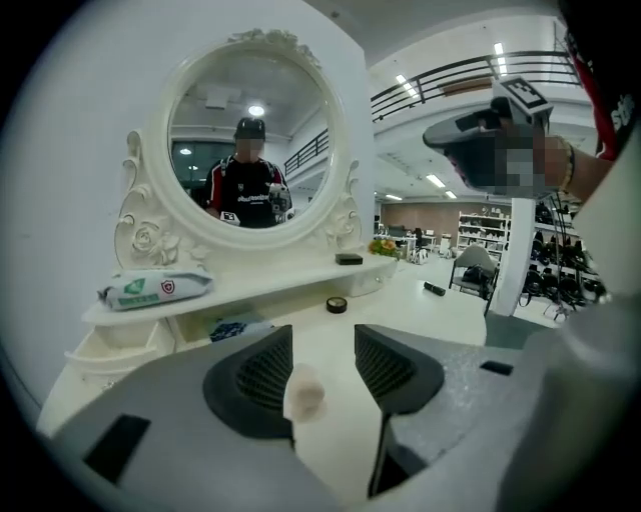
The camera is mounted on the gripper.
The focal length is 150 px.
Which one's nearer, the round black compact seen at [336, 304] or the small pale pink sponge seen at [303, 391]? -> The small pale pink sponge
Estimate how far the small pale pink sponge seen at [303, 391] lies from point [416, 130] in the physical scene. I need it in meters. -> 3.102 meters
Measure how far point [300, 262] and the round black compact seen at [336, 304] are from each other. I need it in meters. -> 0.150 meters
